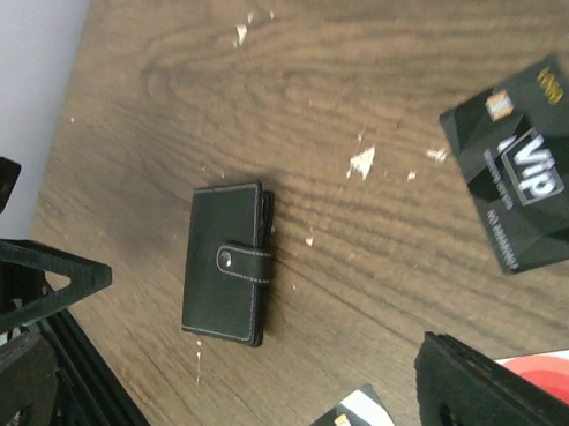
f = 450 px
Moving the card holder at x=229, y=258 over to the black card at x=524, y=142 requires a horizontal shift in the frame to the right.
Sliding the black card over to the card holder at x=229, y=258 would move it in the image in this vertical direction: down.
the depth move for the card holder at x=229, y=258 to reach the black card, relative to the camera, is closer
